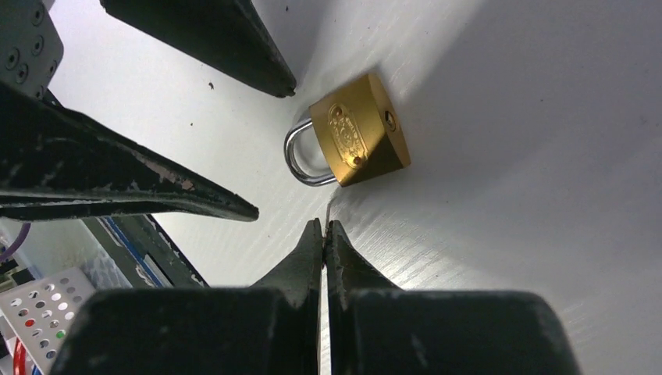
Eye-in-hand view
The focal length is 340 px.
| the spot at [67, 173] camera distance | 2.6 inches |
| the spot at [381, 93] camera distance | 4.9 inches |
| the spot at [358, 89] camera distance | 4.9 inches |
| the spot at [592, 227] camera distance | 4.2 inches |
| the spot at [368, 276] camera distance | 3.3 inches |
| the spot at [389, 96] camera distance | 5.1 inches |
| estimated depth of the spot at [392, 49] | 4.8 inches |
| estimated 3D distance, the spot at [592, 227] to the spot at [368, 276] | 3.0 inches |
